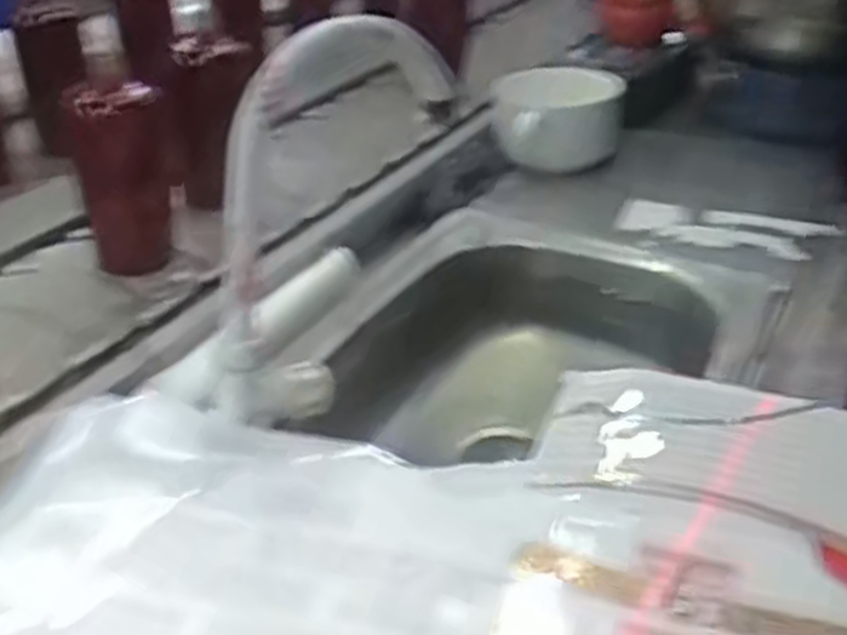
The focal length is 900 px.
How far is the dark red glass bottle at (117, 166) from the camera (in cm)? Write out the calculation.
Edge pixels: (116, 79), (125, 277)
Physical size ≈ 17.4 cm
Size in the image = √((125 − 116)² + (277 − 79)²) = 198 px
Distance = focal length × physical size / size in the image = 900 × 17.4 / 198 = 79.1 cm
